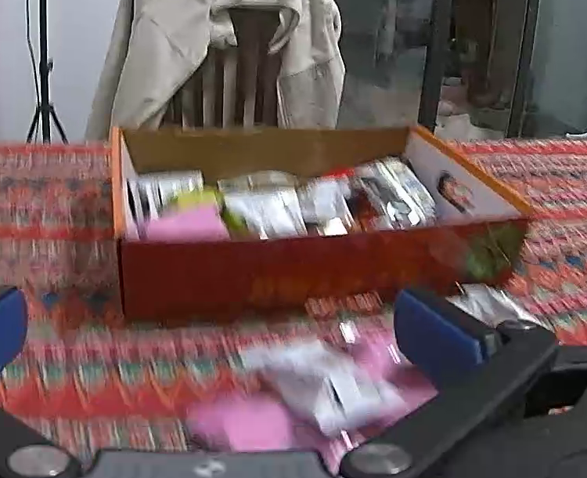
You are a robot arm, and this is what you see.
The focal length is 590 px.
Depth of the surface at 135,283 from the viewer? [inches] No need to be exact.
~15 in
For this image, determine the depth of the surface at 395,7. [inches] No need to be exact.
~100 in
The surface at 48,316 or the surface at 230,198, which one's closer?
the surface at 48,316
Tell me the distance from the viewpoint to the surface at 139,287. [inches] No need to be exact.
~15 in
